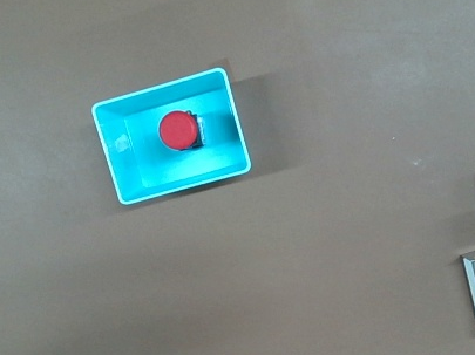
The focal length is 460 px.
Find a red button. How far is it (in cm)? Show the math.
Position in the image: (180, 130)
Edges: (179, 111), (179, 149)
Apparent span = 149 - 111 = 38 px
Physical span: about 3.7 cm
Distance = focal length * physical span / apparent span = 460 * 3.7 / 38 = 44.8 cm
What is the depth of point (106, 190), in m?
0.545
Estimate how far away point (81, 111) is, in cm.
53.3
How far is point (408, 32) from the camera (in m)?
0.503
